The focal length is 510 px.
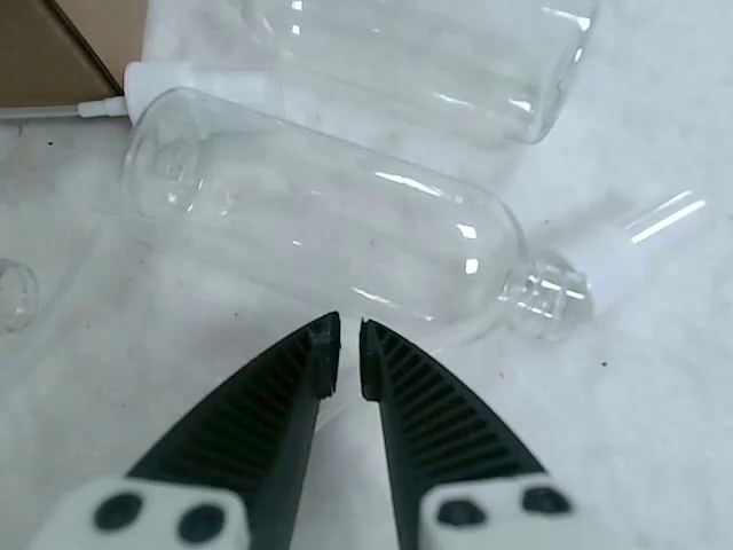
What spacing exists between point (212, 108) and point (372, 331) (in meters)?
0.086

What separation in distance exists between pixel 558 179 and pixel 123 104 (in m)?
0.135

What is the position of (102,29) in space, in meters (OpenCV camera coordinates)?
(-0.076, -0.068, 0.143)

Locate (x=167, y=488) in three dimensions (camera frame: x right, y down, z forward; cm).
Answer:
(-3.1, 3.1, 7.5)

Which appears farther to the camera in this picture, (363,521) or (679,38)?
(679,38)

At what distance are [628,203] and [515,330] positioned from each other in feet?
0.181

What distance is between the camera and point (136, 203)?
0.524ft

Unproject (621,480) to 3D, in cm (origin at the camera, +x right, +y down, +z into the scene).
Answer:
(6.6, 5.6, 14.2)

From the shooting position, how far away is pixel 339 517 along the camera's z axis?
0.454ft

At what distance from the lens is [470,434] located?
94 millimetres

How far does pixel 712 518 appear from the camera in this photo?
0.457 ft

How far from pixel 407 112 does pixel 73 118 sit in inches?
4.24

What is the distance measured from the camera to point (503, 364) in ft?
0.490

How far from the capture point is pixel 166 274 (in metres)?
0.155

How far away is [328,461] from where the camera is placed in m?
0.142

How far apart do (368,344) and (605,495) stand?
7.9 cm

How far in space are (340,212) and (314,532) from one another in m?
0.090

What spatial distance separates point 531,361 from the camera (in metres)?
0.150

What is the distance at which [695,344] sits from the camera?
0.152 meters
